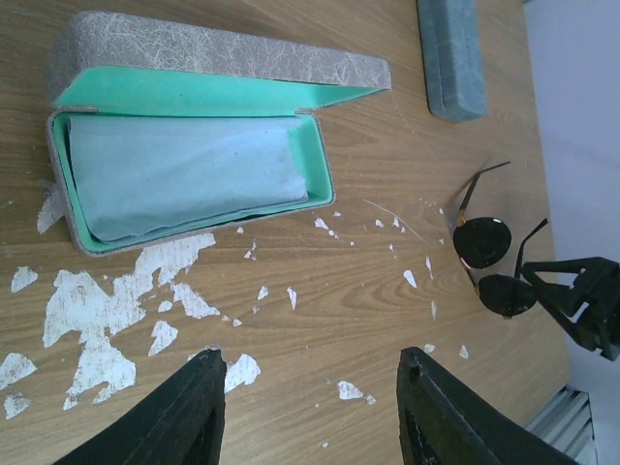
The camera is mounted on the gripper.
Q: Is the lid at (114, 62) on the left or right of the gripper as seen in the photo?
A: left
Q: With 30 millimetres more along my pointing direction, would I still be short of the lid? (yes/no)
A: Yes
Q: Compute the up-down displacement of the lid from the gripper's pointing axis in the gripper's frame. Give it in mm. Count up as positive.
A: +70
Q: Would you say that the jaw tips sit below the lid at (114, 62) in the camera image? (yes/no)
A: Yes
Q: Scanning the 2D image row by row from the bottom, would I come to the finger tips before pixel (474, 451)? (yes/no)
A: No
